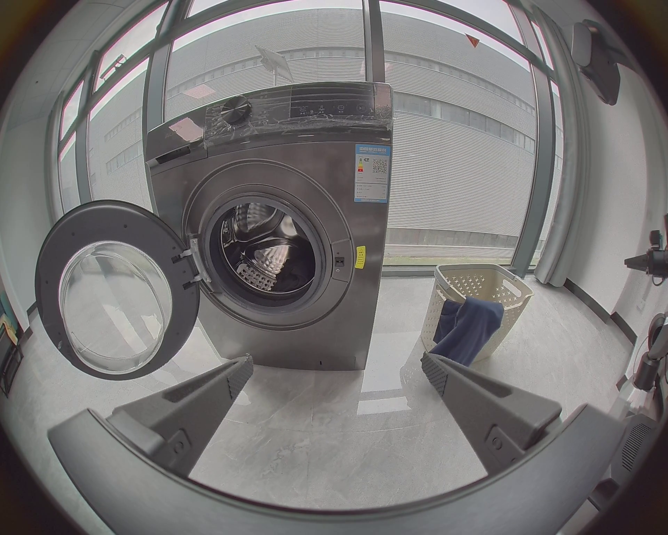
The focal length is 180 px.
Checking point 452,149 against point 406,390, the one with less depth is point 406,390.
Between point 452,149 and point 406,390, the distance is 136.4 cm.
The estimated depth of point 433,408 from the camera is 47.0 cm.
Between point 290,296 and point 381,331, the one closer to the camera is point 290,296.
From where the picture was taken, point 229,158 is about 30.4 cm away.
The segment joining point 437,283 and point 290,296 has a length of 51.3 cm.
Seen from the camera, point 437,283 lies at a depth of 60.4 cm.
